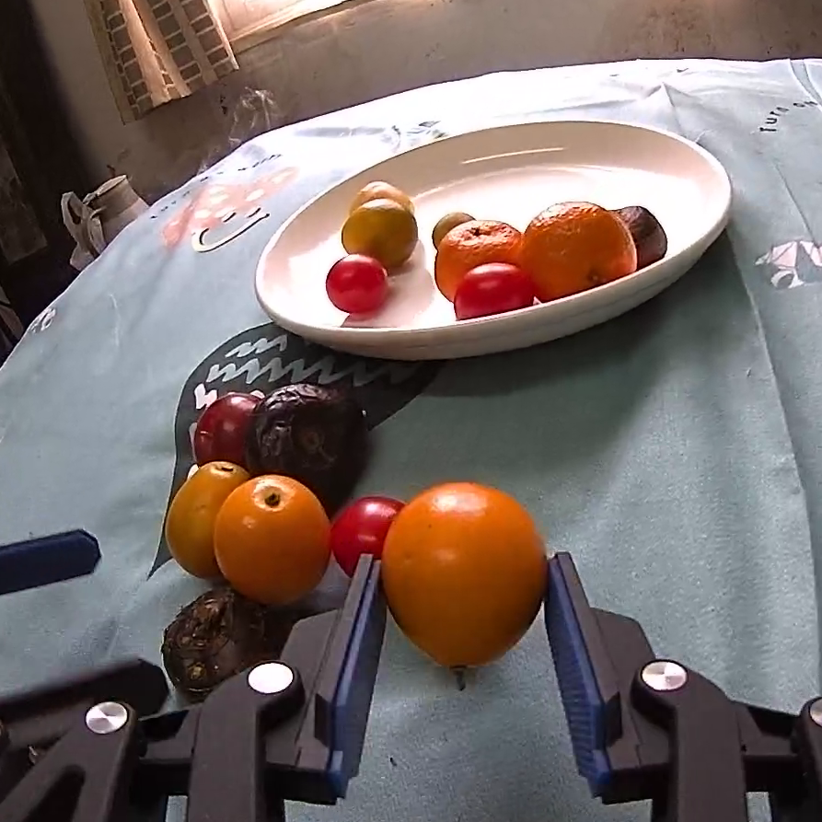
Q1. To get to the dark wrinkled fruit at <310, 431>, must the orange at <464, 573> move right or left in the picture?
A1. left

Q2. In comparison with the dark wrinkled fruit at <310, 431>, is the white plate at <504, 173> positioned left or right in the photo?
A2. right

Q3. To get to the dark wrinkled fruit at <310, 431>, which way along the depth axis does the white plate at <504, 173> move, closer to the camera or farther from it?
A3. closer

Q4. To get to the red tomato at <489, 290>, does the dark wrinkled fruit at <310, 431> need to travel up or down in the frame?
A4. up

